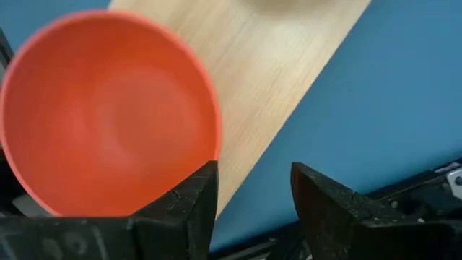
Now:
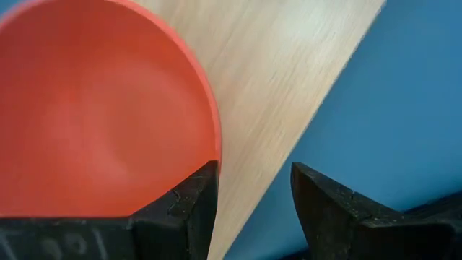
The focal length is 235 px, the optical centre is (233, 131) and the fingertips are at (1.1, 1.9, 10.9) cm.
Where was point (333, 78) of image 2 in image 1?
[302, 94]
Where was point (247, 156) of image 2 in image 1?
[232, 149]
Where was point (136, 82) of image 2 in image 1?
[143, 84]
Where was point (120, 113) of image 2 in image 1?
[127, 108]
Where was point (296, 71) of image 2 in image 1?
[274, 86]
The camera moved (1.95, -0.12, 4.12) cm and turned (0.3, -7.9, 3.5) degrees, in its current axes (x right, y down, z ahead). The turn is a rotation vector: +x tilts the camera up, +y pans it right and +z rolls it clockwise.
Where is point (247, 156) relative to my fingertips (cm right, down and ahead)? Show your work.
In image 1: (232, 149)
Lens distortion: small
Without the rotation = (232, 149) rotated by (-0.3, 7.9, -3.5) degrees = (266, 149)
Disparity in x = 266 − 247 = 19 px
Pixels from centre = 266 − 233 = 33 px
Depth = (focal length × move right − pixels from centre × move ahead) ÷ disparity = (235 × 1.95 − 33 × 4.12) ÷ 19 = (458.25 − 135.96) ÷ 19 = 322.29 ÷ 19 = 17.0 cm
Right of the camera = (x − centre x) × depth ÷ focal length = (247 − 233) × 17.0 ÷ 235 = 1.0 cm
Down from the camera = (y − centre y) × depth ÷ focal length = (156 − 131) × 17.0 ÷ 235 = 1.8 cm
From the fingertips = (right, down, depth) − fingertips = (1.0, 1.8, 17.0) − (1.1, 1.9, 10.9) = (-0.1, -0.1, 6.1) cm
Between the fingers? no
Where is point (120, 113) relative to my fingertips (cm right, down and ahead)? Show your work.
In image 1: (127, 108)
Lens distortion: small
Without the rotation = (127, 108) rotated by (-0.3, 7.9, -3.5) degrees = (163, 116)
Disparity in x = 163 − 120 = 43 px
Pixels from centre = 163 − 233 = -70 px
Depth = (focal length × move right − pixels from centre × move ahead) ÷ disparity = (235 × 1.95 − (-70) × 4.12) ÷ 43 = (458.25 − (-288.4)) ÷ 43 = 746.65 ÷ 43 = 17.4 cm
Right of the camera = (x − centre x) × depth ÷ focal length = (120 − 233) × 17.4 ÷ 235 = -8.4 cm
Down from the camera = (y − centre y) × depth ÷ focal length = (113 − 131) × 17.4 ÷ 235 = -1.3 cm
From the fingertips = (right, down, depth) − fingertips = (-8.4, -1.3, 17.4) − (1.1, 1.9, 10.9) = (-9.5, -3.2, 6.5) cm
Between the fingers? no
